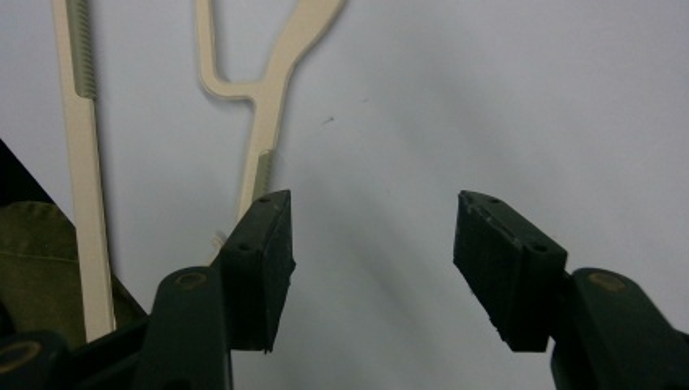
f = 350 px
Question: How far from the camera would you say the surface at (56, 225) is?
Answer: Estimated at 19.5 cm.

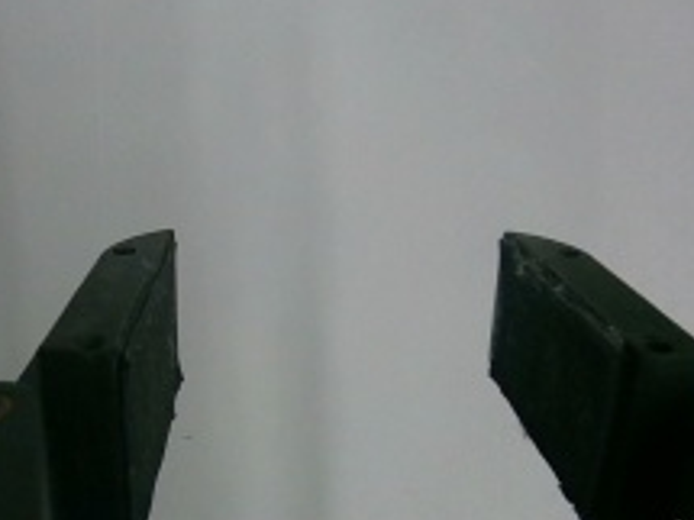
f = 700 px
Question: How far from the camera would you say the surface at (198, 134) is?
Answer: Estimated at 18.0 cm.

